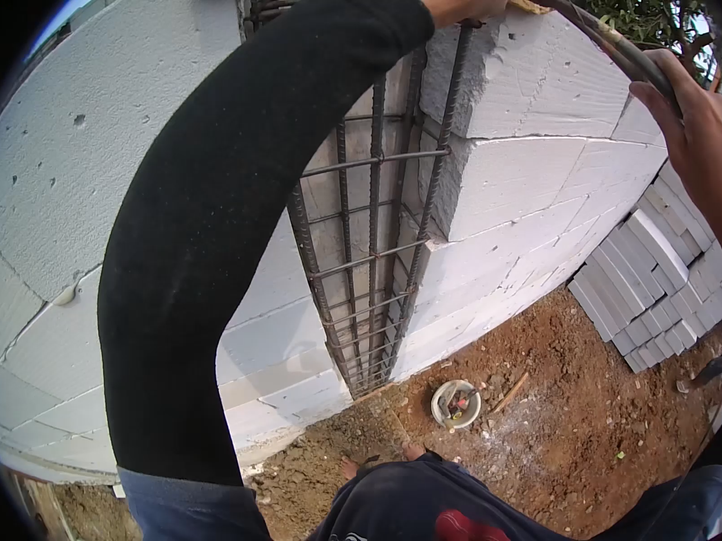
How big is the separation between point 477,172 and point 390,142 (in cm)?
12.6

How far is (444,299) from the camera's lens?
66.6 centimetres

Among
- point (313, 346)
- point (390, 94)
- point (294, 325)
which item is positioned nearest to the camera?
point (390, 94)

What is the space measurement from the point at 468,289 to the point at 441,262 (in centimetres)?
25.3

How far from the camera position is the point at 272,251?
29.7 cm

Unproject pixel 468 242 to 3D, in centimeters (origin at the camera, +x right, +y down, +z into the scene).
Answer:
(19.3, -5.2, 47.4)

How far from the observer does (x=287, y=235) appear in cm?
29.0

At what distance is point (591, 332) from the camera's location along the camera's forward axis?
137.1 centimetres

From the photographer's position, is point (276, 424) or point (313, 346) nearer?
point (313, 346)

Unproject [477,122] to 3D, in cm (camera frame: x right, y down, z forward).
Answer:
(12.5, -16.9, 25.8)

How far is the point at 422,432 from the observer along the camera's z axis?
1.236 metres

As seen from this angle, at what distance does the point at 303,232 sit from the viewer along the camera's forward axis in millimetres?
298

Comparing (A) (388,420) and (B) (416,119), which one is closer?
(B) (416,119)

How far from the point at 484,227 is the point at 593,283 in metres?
1.603

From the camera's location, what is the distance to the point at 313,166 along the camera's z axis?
0.340 meters

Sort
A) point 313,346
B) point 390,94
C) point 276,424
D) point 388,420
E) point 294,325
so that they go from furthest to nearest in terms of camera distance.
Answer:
1. point 388,420
2. point 276,424
3. point 313,346
4. point 294,325
5. point 390,94

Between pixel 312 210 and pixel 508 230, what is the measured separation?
1.277 feet

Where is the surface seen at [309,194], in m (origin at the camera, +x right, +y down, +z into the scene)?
(-0.074, -0.108, 0.378)

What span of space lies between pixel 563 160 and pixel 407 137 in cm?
30.9

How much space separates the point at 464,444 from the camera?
3.797 ft

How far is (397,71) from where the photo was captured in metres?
0.274

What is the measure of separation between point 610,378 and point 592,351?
0.811ft
